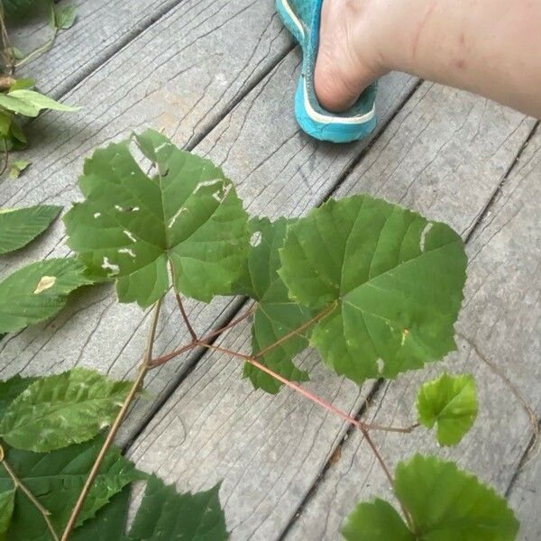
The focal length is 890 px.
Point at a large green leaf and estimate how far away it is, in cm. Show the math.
Position in the image: (376, 285)
Opposite edges: (309, 215), (443, 355)
Size in pixels = √((443 − 309)² + (355 − 215)²) = 194 px
True size ≈ 16.0 cm
Depth = focal length × true size ÷ size in pixels = 890 × 16.0 ÷ 194 = 73.4 cm
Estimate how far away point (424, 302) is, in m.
0.728
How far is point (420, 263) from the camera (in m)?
0.733
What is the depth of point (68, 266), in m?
0.883
